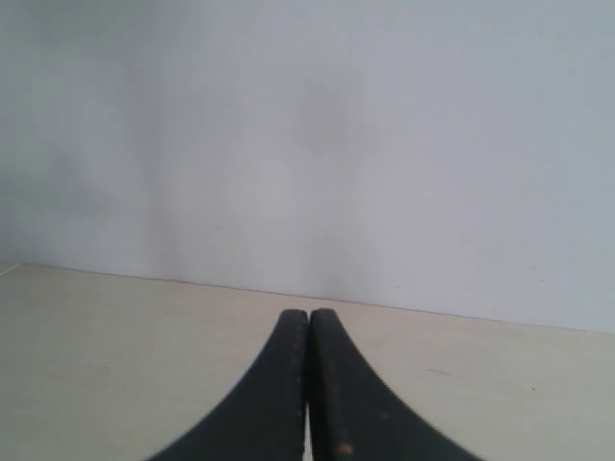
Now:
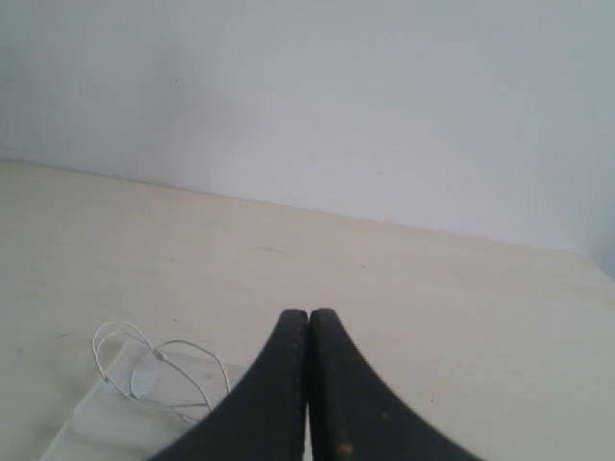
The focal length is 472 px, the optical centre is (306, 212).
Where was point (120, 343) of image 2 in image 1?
out of view
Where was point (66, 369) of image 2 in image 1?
out of view
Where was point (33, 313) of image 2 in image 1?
hidden
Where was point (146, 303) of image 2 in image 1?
hidden
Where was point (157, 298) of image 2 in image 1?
hidden
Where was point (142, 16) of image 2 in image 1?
[313, 178]
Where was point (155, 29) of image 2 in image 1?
[323, 186]
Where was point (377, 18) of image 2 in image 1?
[517, 154]
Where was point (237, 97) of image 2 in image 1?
[395, 229]
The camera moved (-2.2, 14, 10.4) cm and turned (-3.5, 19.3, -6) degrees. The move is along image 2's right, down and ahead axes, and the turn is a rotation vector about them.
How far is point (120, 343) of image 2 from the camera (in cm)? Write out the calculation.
Match in image 1: out of view, so can't triangulate
Estimated depth ≈ 40.7 cm
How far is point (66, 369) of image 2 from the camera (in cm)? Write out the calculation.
Match in image 1: out of view, so can't triangulate
Estimated depth ≈ 37.3 cm
